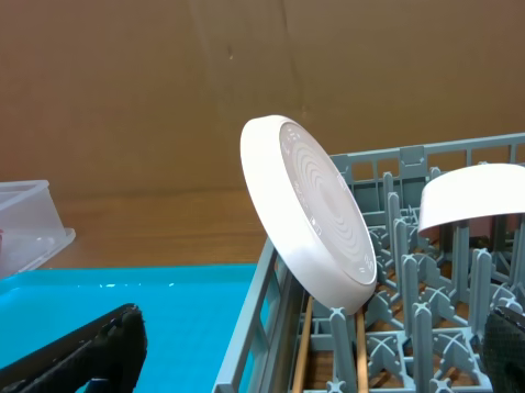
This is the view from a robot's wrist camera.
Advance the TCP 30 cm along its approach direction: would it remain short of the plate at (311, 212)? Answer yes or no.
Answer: No.
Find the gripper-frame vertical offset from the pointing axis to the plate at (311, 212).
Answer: Down 4.5 cm.
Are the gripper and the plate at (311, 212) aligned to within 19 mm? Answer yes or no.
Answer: No.
